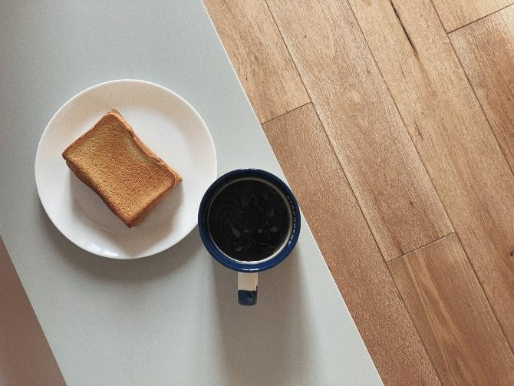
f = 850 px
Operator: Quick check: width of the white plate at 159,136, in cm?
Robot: About 16.9 centimeters, judging by the image.
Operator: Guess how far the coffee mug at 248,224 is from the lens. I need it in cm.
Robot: Roughly 75.7 centimeters from the viewpoint.
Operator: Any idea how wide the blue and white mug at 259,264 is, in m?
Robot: About 0.088 meters.
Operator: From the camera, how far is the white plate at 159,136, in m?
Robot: Estimated at 0.800 meters.
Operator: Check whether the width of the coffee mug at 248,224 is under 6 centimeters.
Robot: No
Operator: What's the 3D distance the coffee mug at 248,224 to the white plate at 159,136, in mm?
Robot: They're about 124 millimeters apart.
